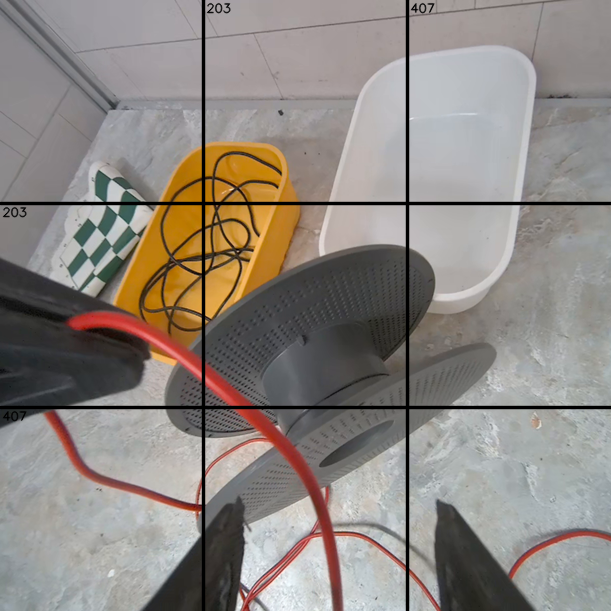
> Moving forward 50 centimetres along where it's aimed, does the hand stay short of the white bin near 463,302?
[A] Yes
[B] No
B
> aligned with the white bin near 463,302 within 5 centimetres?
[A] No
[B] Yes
A
